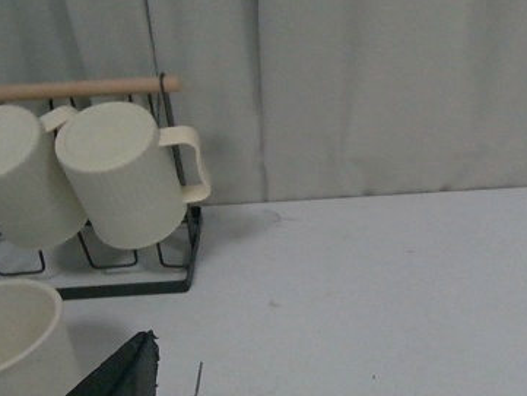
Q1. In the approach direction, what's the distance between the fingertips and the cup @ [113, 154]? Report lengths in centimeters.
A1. approx. 30.7 cm

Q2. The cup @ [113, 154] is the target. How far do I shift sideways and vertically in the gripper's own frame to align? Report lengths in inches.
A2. 6.4 in left / 4.3 in down

